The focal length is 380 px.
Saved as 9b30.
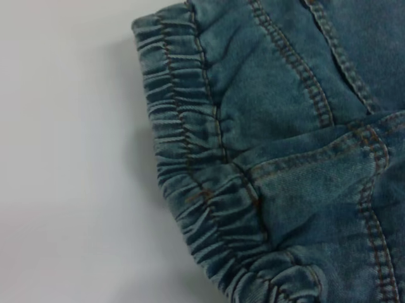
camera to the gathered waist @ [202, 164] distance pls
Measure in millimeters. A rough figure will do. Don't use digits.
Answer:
two hundred forty-one millimetres
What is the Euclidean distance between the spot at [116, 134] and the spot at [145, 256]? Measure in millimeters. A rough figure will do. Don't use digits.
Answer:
eighty-two millimetres
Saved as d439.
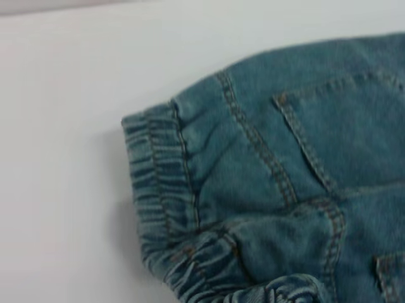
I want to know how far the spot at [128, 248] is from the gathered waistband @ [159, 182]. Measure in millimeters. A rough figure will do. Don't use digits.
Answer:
forty-nine millimetres
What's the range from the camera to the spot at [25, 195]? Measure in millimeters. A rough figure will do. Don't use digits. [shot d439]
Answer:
two hundred seventy-eight millimetres
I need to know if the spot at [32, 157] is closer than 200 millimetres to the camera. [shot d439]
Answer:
no
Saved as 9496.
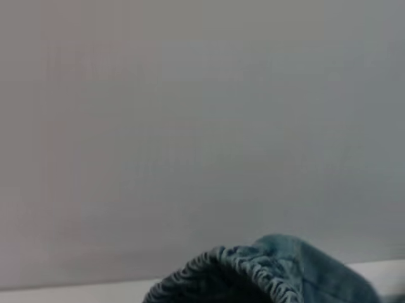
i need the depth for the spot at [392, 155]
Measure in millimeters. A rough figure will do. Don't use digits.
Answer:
three hundred eighty-eight millimetres
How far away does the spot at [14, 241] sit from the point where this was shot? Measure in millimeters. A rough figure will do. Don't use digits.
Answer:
three hundred fifty-two millimetres
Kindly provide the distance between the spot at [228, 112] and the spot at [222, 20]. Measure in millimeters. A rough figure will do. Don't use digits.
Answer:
seventy-seven millimetres
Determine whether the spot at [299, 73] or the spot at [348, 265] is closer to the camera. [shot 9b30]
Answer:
the spot at [348, 265]
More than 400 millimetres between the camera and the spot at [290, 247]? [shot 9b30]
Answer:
no
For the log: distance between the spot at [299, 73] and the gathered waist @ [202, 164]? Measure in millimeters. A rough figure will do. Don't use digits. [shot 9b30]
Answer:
ninety-five millimetres
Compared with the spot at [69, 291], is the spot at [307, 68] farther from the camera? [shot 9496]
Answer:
no
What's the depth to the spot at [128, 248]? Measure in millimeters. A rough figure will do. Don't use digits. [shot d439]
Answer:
two hundred sixty-two millimetres
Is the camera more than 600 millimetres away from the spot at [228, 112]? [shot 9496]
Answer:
no
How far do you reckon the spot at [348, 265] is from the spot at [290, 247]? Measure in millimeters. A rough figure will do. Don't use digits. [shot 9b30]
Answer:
thirty-six millimetres
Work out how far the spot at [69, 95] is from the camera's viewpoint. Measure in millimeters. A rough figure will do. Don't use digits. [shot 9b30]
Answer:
two hundred sixty-seven millimetres
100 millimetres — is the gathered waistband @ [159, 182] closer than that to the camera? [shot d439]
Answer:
no
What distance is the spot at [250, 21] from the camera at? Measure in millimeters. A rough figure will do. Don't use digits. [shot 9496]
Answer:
two hundred seventy-four millimetres
